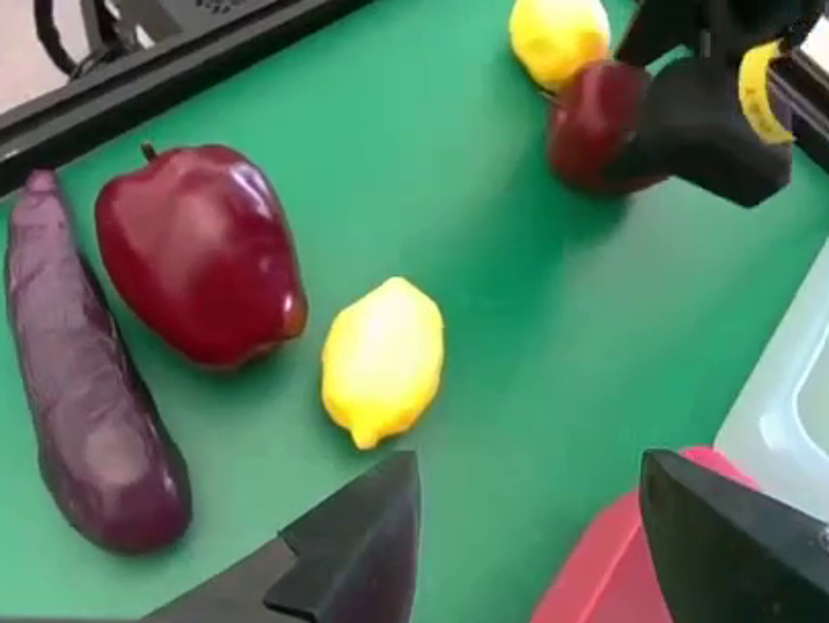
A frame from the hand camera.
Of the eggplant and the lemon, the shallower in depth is the eggplant.
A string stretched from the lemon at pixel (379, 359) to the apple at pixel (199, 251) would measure seven centimetres.
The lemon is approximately six centimetres in width.
